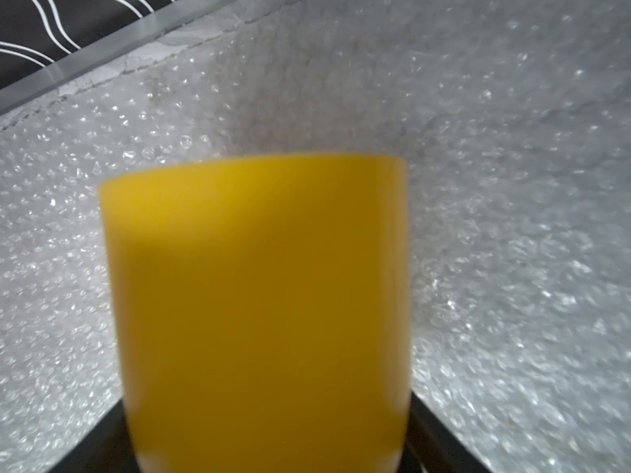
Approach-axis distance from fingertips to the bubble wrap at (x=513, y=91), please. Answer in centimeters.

5.0

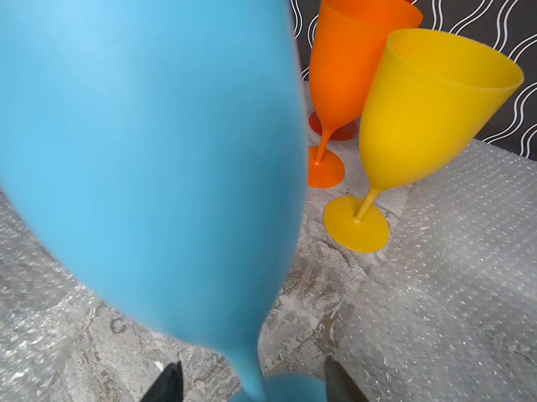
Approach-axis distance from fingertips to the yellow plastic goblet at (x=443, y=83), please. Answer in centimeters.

11.0

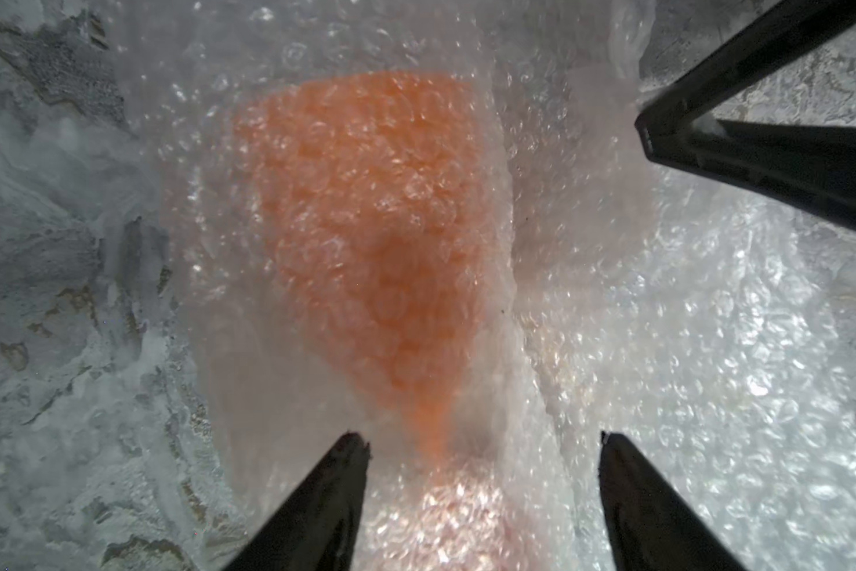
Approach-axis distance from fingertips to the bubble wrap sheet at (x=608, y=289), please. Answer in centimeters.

9.8

